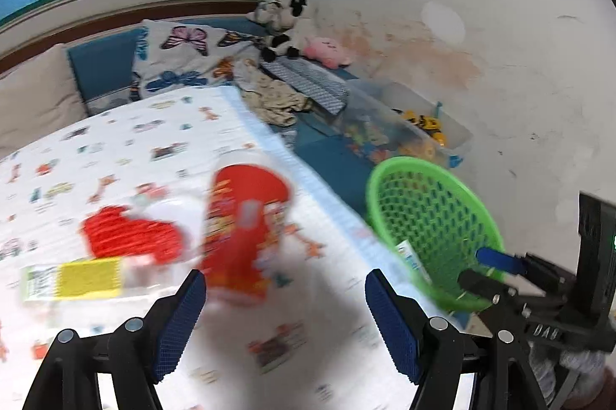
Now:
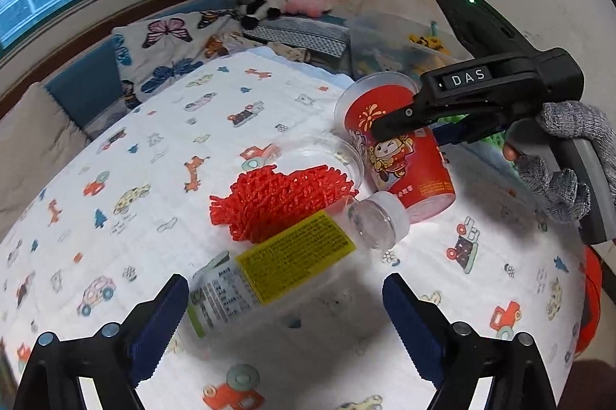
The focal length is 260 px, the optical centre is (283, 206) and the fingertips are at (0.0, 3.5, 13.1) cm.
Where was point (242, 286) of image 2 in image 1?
[54, 282]
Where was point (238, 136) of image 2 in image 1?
[148, 169]
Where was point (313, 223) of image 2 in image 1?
[108, 263]
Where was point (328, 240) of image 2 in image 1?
[109, 279]
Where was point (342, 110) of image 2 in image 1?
[212, 175]
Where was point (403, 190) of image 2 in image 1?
[205, 270]
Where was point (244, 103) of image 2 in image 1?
[174, 140]
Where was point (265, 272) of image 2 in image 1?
[68, 280]
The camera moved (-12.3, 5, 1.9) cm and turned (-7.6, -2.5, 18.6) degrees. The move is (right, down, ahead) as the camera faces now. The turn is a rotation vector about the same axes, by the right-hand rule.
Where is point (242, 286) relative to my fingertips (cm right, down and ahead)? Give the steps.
Match in image 1: (54, 282)
Lens distortion: too large to triangulate
Estimated depth ~ 13.1 cm
Right of the camera ~ -2.2 cm
Down from the camera ~ 4.3 cm
From the fingertips = (right, down, depth) - fingertips = (-2.2, 4.3, 13.1) - (0.0, 3.5, 13.1) = (-2.2, 0.8, 0.0) cm
Would the fingertips close on that exact spot? maybe
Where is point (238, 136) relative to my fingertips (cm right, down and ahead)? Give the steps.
Match in image 1: (148, 169)
Lens distortion: too large to triangulate
Estimated depth ~ 28.6 cm
Right of the camera ~ -5.2 cm
Down from the camera ~ -8.0 cm
From the fingertips = (right, down, depth) - fingertips = (-5.2, -8.0, 28.6) - (0.0, 3.5, 13.1) = (-5.2, -11.5, 15.5) cm
Would the fingertips close on that exact spot? no
